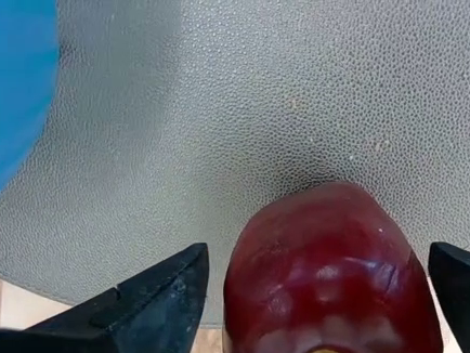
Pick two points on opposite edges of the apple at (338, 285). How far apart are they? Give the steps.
True span ≈ 5.4 cm
Endpoints: (224, 285), (428, 285)
Span in the image = 428 − 224 = 204 px
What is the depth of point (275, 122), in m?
0.14
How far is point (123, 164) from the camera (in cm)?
15.1
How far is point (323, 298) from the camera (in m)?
0.08
